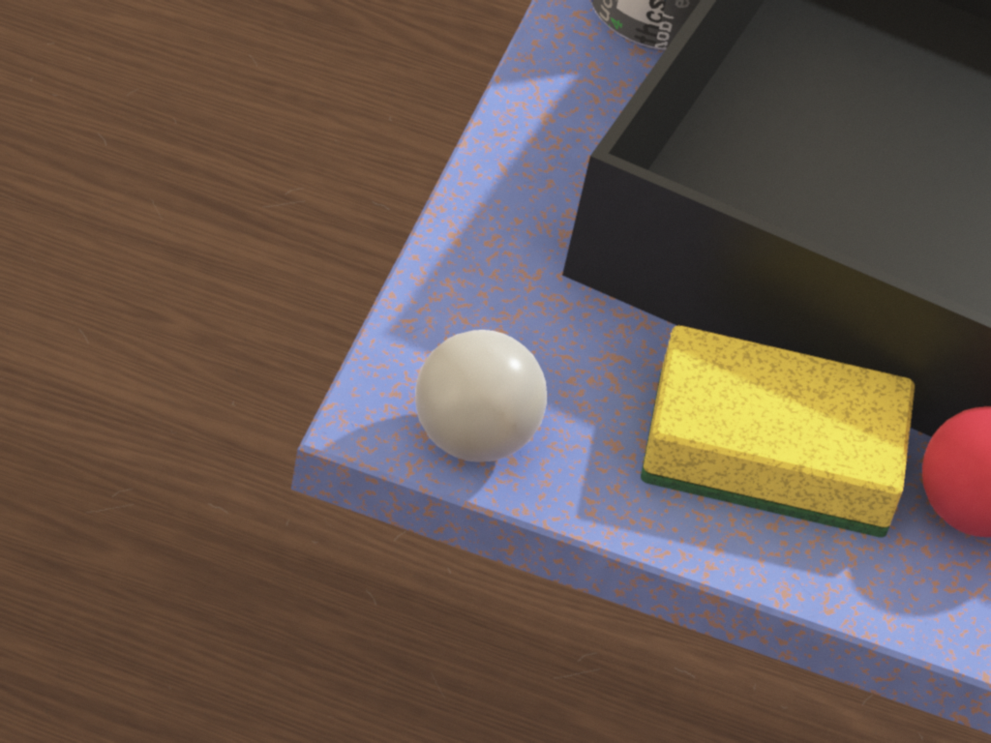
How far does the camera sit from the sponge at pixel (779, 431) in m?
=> 1.43 m.
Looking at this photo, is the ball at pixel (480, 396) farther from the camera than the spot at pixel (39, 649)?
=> No.
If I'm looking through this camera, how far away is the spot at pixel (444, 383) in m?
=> 1.39 m.
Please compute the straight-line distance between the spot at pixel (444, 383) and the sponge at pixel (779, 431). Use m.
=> 0.15 m.
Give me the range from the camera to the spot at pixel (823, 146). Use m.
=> 1.61 m.
